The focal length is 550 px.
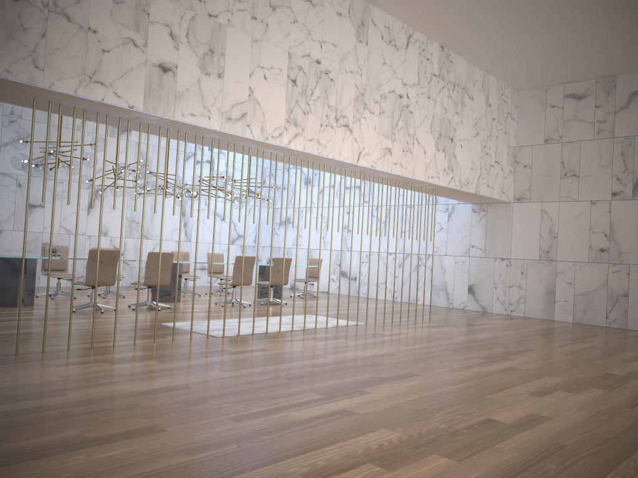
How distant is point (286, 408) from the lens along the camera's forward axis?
394 cm

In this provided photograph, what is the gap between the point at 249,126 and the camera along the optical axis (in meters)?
6.81

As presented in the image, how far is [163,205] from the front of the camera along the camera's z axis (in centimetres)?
628

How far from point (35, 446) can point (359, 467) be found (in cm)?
174

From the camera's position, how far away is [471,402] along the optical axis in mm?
4413

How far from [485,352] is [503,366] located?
0.86 m

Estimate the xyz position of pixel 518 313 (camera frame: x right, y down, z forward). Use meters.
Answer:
(4.36, 1.63, 12.09)

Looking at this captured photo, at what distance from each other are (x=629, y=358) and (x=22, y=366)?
6.98 meters

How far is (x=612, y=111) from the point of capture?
11.0 m

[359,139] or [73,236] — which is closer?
[359,139]

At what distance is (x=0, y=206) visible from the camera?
39.5ft

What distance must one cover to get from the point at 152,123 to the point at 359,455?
15.2 feet

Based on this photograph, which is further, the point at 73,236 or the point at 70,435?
the point at 73,236

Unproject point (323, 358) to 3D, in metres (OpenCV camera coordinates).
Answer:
(0.04, 1.28, 5.90)

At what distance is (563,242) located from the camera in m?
11.5

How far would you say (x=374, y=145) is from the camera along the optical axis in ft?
28.3

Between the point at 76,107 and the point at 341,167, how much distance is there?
416cm

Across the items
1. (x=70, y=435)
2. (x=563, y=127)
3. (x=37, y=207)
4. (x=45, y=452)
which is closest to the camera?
(x=45, y=452)

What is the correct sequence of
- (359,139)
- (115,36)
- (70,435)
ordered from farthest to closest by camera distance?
(359,139)
(115,36)
(70,435)

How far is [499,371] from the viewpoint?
227 inches

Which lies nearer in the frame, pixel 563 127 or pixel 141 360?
pixel 141 360

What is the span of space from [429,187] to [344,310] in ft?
9.86

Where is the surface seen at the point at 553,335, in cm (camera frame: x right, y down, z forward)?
(382, 158, 899)
